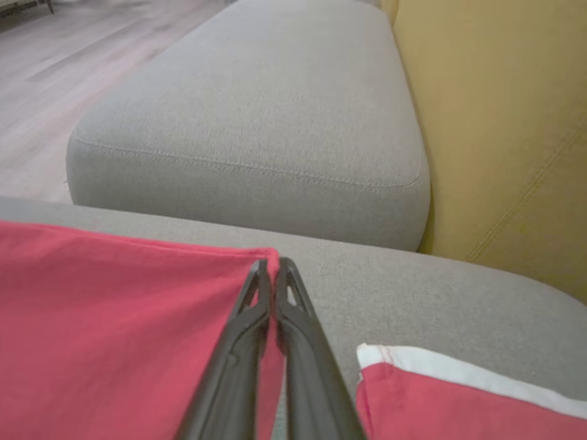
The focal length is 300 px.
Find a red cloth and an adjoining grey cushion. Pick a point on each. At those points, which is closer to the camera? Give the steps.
Red cloth: pixel (50, 322), depth ≈ 15.5 cm
Adjoining grey cushion: pixel (257, 135), depth ≈ 41.1 cm
Compare the depths: 15.5 < 41.1
Closer: red cloth
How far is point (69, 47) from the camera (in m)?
1.655
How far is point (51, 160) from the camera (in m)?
0.948
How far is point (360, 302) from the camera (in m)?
0.223
